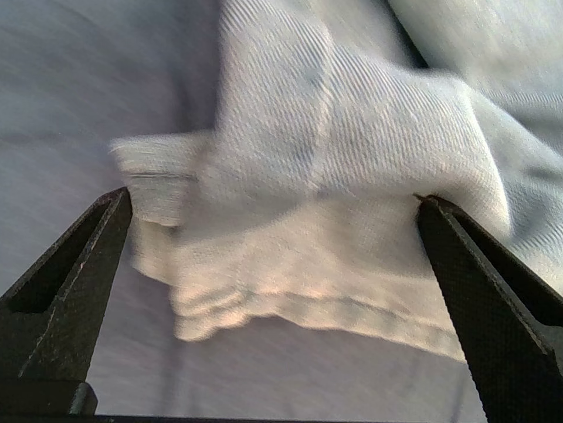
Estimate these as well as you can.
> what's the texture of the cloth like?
soft, wrinkled and folded
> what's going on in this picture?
a blurry close-up shows dark gripper fingers at a crumpled, pale cloth lying on a greyish surface.
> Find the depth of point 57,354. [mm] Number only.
72
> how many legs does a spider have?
a spider has eight legs.
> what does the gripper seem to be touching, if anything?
the pale fabric, it seems
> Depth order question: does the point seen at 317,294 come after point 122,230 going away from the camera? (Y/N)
Y
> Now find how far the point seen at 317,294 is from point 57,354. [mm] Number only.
106
